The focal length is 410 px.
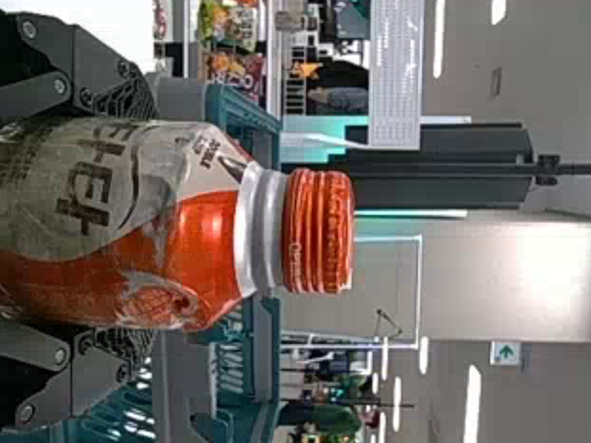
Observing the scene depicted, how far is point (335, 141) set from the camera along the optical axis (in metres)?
1.416

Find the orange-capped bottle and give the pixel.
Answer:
(202, 246)

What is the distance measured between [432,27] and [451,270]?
5.248m

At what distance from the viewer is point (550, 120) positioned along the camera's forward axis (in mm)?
3017

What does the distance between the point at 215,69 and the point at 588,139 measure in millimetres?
2421

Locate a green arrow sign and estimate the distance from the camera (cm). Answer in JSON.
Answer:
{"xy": [506, 354], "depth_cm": 327.7}

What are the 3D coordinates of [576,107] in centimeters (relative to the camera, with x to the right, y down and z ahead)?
(191.3, -77.6, 269.9)

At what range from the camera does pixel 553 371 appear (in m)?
2.895

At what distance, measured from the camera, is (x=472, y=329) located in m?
2.329

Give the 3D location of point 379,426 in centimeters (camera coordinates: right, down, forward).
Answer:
(157.4, 386.3, 765.1)

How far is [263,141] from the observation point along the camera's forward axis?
58.0 cm

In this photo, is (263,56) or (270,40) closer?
(270,40)

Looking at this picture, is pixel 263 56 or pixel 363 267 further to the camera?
pixel 363 267

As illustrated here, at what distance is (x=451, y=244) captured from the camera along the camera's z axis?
2285 mm

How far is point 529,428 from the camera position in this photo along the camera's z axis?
3207 millimetres

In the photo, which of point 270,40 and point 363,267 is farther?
point 363,267

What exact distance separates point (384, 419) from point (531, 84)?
644.6 cm

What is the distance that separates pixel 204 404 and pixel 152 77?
0.248 meters

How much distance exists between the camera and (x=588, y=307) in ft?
7.376
